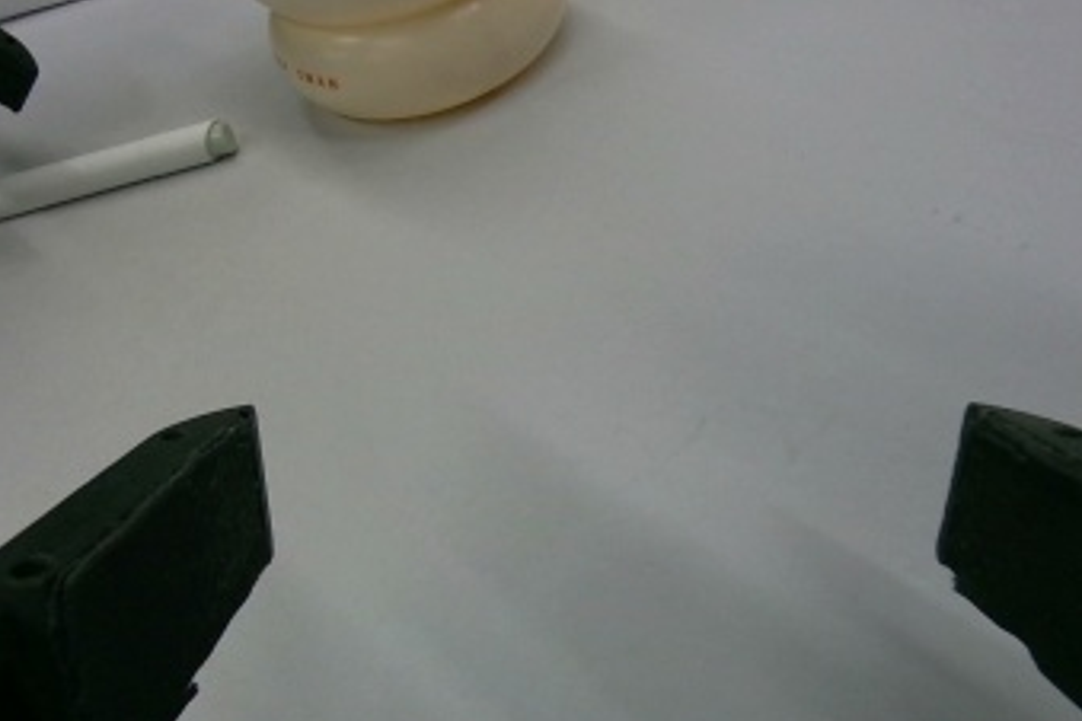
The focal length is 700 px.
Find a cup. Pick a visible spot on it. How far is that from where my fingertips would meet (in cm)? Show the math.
Where the fingertips would meet: pixel (593, 419), depth: about 11.2 cm
Cup: pixel (413, 52), depth: about 20.1 cm
Forward = object depth - fingertip depth = 20.1 - 11.2 = 8.9 cm
Right of the fingertips: about -4.5 cm
Down from the fingertips: about -10.1 cm
Straight-line distance = sqrt(forward^2 + right^2 + down^2) = sqrt(8.9^2 + (-4.5)^2 + (-10.1)^2) = 14.2 cm
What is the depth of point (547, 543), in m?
0.131
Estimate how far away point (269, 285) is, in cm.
19.1
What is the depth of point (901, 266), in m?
0.153
